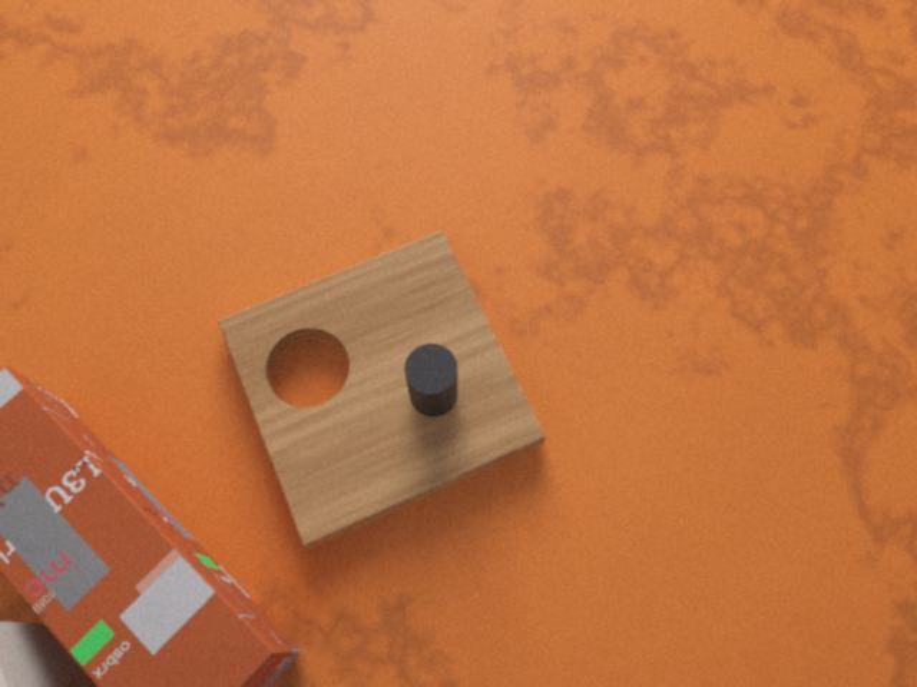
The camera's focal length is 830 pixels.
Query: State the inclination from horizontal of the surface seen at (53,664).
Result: 90°.
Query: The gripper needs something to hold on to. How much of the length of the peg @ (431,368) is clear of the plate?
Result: 1.1 inches.
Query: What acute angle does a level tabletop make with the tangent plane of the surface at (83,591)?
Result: 0°.
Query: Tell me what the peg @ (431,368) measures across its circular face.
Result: 0.6 inches.
